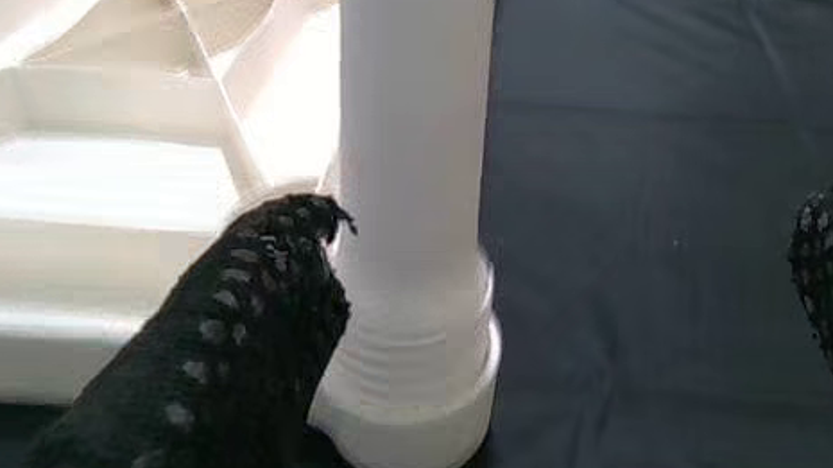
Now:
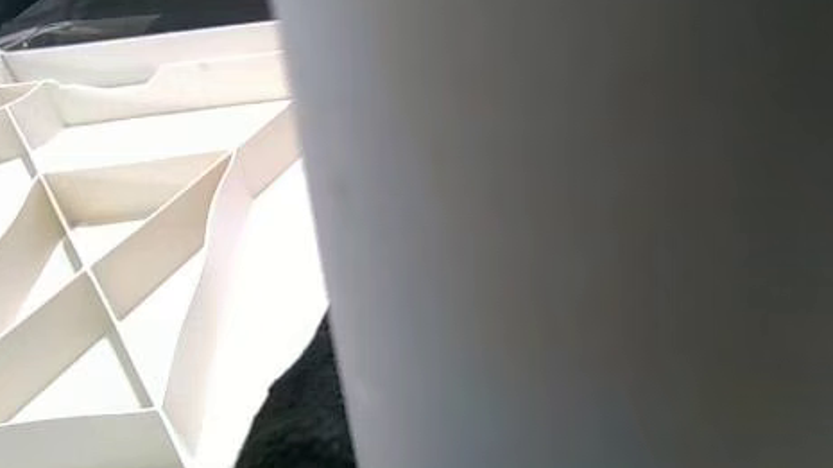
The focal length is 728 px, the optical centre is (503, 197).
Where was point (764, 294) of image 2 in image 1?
out of view
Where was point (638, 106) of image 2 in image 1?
out of view
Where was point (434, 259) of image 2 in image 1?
out of view
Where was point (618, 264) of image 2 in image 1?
out of view
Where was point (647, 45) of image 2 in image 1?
out of view
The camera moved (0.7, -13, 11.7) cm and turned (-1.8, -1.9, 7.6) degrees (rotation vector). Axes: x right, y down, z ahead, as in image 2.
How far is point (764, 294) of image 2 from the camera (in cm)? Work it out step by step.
Same point in image 1: out of view, so can't triangulate
Estimated depth ≈ 4.8 cm
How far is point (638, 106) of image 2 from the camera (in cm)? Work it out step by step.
Same point in image 1: out of view, so can't triangulate
Estimated depth ≈ 4.3 cm
